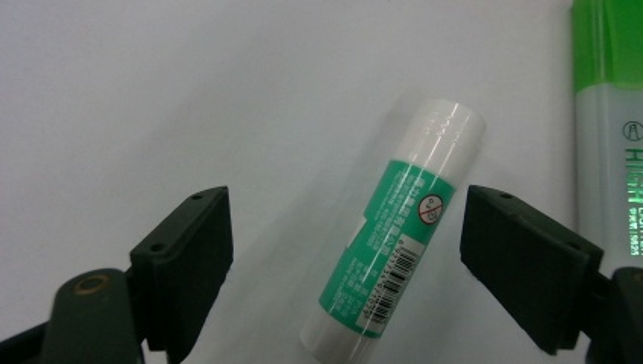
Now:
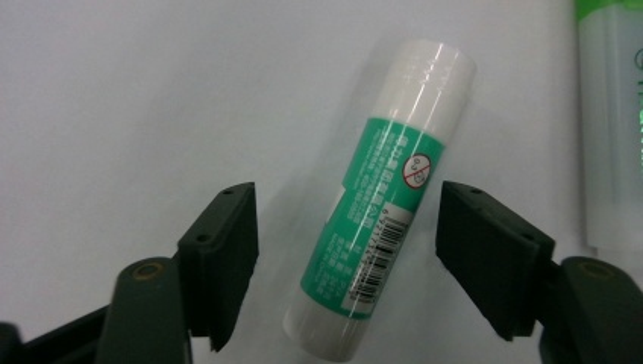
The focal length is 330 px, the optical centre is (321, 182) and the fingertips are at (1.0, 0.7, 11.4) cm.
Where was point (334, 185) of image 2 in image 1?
[356, 215]
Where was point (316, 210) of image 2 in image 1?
[337, 235]
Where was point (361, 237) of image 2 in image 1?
[378, 263]
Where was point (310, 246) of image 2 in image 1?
[330, 267]
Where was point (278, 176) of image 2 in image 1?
[304, 203]
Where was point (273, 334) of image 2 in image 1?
[289, 345]
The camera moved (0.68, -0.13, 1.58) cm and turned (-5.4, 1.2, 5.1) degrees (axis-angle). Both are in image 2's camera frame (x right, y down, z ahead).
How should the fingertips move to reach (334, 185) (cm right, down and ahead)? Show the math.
In image 1: (356, 215)
Lens distortion: small
Corrected for the turn = (356, 215) rotated by (5.4, -1.2, -5.1) degrees = (350, 181)
Parallax in x = 350 − 334 = 16 px
Pixels from centre = 350 − 321 = 29 px
Depth = (focal length × move right − pixels from centre × move ahead) ÷ parallax = (330 × 0.68 − 29 × 1.58) ÷ 16 = (224.4 − 45.82) ÷ 16 = 178.58 ÷ 16 = 11.2 cm
Right of the camera = (x − centre x) × depth ÷ focal length = (334 − 321) × 11.2 ÷ 330 = 0.4 cm
Down from the camera = (y − centre y) × depth ÷ focal length = (185 − 182) × 11.2 ÷ 330 = 0.1 cm
From the fingertips = (right, down, depth) − fingertips = (0.4, 0.1, 11.2) − (1.0, 0.7, 11.4) = (-0.6, -0.6, -0.2) cm
Between the fingers? yes
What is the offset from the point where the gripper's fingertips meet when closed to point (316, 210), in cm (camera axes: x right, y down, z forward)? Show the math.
In image 1: (337, 235)
Lens distortion: small
Corrected for the turn = (337, 235) rotated by (5.4, -1.2, -5.1) degrees = (333, 202)
Parallax in x = 333 − 316 = 17 px
Pixels from centre = 333 − 321 = 12 px
Depth = (focal length × move right − pixels from centre × move ahead) ÷ parallax = (330 × 0.68 − 12 × 1.58) ÷ 17 = (224.4 − 18.96) ÷ 17 = 205.44 ÷ 17 = 12.1 cm
Right of the camera = (x − centre x) × depth ÷ focal length = (316 − 321) × 12.1 ÷ 330 = -0.2 cm
Down from the camera = (y − centre y) × depth ÷ focal length = (210 − 182) × 12.1 ÷ 330 = 1.0 cm
From the fingertips = (right, down, depth) − fingertips = (-0.2, 1.0, 12.1) − (1.0, 0.7, 11.4) = (-1.2, 0.3, 0.7) cm
Between the fingers? maybe
